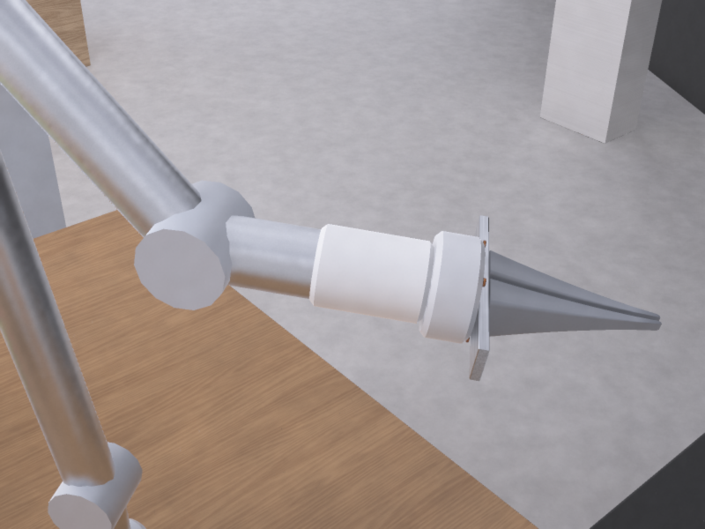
(1) Distance of the surface at (x=298, y=47) from the lens?
A. 1.81 m B. 3.91 m
Solution: B.
(2) Distance of the surface at (x=13, y=26) from the lens?
A. 0.75 m B. 0.47 m
Solution: B.
(3) Distance of the surface at (x=664, y=457) from the lens?
A. 1.82 m B. 2.75 m C. 0.80 m D. 1.21 m
Solution: A.
(4) Distance of the surface at (x=597, y=443) from the lens?
A. 1.85 m B. 1.18 m
Solution: A.
